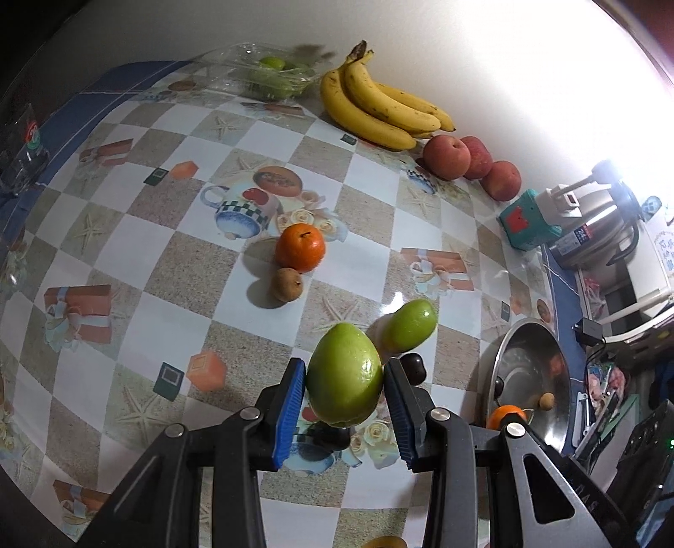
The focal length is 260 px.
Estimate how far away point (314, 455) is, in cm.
17.0
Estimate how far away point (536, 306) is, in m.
0.34
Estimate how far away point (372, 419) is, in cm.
19.5
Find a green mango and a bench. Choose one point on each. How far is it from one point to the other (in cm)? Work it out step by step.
Green mango: at (345, 374), depth ≈ 10.6 cm
Bench: at (177, 261), depth ≈ 18.3 cm
Offset across the image ≈ 15.1 cm
Depth offset = 18.3 − 10.6 = 7.7 cm
Total distance = √(offset across the image² + depth offset²) = √(15.1² + 7.7²) = 16.9 cm
